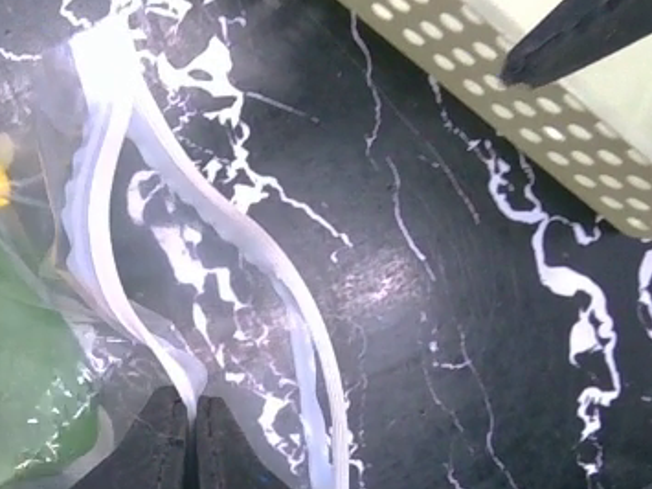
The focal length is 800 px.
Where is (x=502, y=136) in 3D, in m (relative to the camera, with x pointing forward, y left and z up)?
(0.343, -0.070, 0.043)

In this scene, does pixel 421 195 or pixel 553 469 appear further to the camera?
pixel 553 469

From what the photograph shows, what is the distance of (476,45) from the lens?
0.28 metres

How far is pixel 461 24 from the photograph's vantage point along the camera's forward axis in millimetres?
268

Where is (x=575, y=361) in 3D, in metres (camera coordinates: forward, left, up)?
(0.361, -0.107, -0.051)

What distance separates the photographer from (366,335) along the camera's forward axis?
0.33m

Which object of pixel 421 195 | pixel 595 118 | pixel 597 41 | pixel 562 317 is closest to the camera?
pixel 597 41

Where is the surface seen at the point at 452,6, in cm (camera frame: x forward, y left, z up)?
(26.1, -3.8, 7.3)

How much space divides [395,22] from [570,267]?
13.2cm

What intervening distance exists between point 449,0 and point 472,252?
11.7cm

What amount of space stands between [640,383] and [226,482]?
1.040ft

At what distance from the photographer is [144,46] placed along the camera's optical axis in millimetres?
295

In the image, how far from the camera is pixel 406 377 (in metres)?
0.34

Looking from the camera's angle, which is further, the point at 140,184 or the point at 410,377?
the point at 410,377

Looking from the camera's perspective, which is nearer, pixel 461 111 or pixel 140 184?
pixel 140 184

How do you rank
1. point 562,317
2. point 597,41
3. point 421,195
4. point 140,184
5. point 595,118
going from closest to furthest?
1. point 597,41
2. point 595,118
3. point 140,184
4. point 421,195
5. point 562,317

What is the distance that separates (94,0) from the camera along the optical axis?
0.945 ft

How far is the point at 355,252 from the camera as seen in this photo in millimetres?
326

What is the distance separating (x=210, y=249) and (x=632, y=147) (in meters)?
0.15

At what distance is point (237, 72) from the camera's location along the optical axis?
0.31 metres

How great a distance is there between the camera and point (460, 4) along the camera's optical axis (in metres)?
0.26

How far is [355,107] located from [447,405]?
0.425ft

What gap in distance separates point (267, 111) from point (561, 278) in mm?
145
